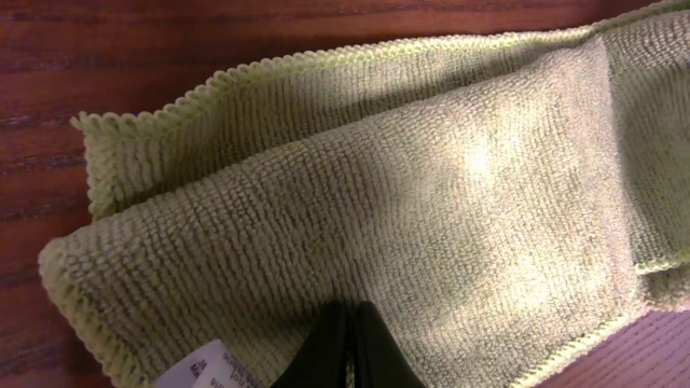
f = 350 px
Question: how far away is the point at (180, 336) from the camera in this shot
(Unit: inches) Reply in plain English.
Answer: The camera sees the point at (180, 336) at a depth of 3.1 inches.

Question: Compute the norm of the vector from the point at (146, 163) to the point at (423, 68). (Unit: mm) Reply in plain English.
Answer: Between the point at (146, 163) and the point at (423, 68), the distance is 83 millimeters.

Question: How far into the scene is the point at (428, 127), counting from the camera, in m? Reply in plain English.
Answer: Looking through the camera, the point at (428, 127) is about 0.100 meters away.

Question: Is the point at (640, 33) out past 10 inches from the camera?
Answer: Nope

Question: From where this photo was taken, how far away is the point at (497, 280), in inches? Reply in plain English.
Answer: Looking through the camera, the point at (497, 280) is about 4.3 inches away.

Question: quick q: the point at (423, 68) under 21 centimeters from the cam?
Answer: Yep

